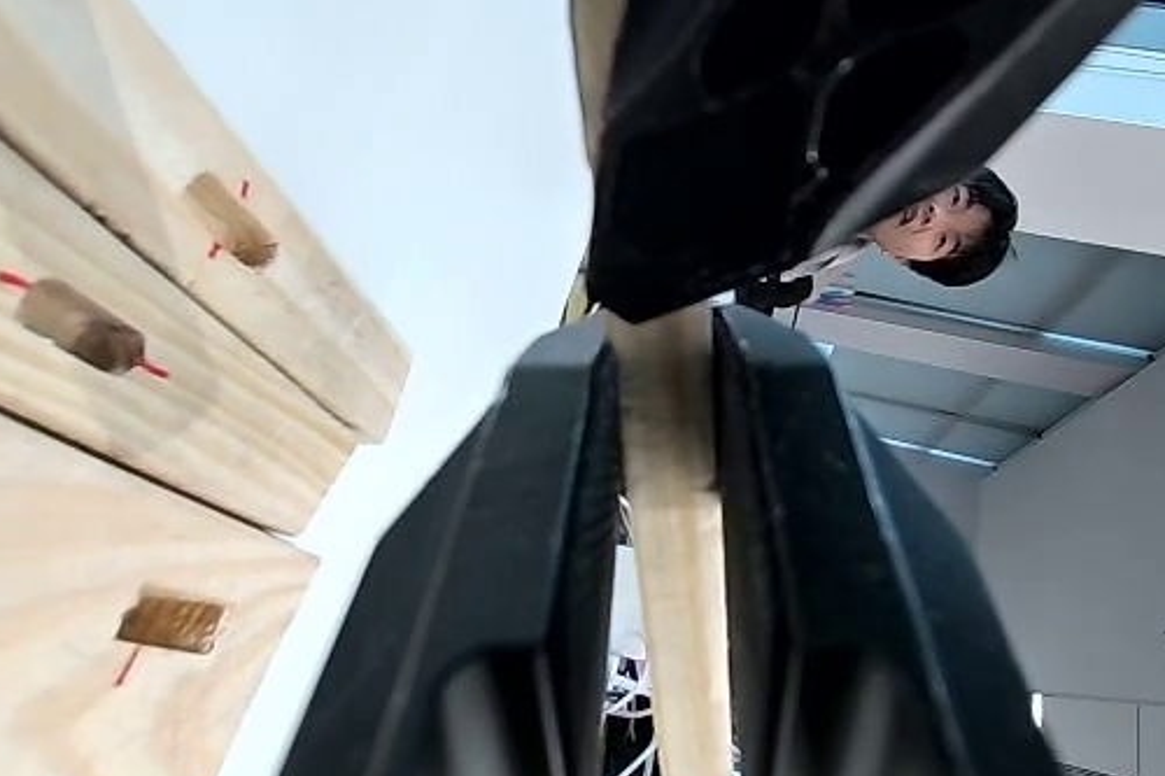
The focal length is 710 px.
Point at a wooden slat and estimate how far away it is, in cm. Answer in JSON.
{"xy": [36, 38], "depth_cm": 12.0}
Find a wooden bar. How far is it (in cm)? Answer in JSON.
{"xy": [26, 271], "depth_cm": 12.5}
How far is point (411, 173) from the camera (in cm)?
28.0
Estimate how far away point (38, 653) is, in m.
0.140
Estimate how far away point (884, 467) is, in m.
0.068
